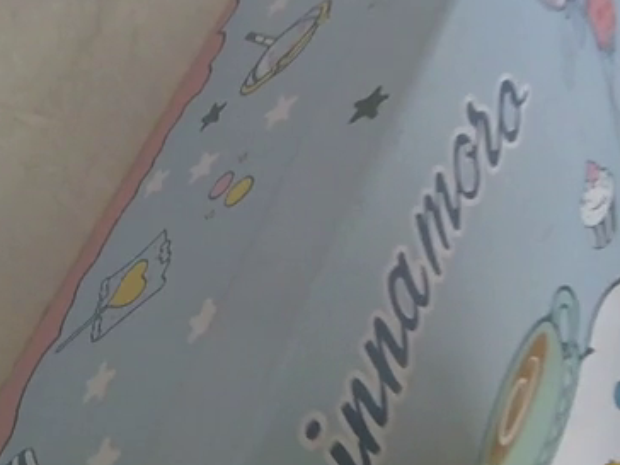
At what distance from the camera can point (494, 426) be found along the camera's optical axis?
98mm

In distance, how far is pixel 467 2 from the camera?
0.308 ft

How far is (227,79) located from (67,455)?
0.076 meters

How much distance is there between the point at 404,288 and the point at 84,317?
6.0 cm

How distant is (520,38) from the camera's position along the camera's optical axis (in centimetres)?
10.3

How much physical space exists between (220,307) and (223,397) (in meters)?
0.014

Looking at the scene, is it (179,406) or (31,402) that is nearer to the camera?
(179,406)

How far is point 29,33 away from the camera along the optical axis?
128 millimetres

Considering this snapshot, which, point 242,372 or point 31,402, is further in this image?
point 31,402

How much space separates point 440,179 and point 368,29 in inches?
1.14

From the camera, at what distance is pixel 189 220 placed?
0.350ft

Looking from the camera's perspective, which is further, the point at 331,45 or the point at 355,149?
the point at 331,45

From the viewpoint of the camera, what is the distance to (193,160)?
12.0 centimetres

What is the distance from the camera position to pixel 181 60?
0.494 feet

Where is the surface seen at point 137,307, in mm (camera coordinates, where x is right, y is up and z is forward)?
(-27, -12, 102)

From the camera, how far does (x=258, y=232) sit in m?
0.090

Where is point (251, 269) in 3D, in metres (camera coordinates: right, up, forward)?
(-0.008, -0.005, 0.085)

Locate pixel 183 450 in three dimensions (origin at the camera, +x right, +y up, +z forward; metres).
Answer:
(-0.014, -0.025, 0.074)

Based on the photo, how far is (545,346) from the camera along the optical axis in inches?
4.24

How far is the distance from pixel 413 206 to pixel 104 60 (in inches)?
3.29

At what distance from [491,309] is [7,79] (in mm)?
97
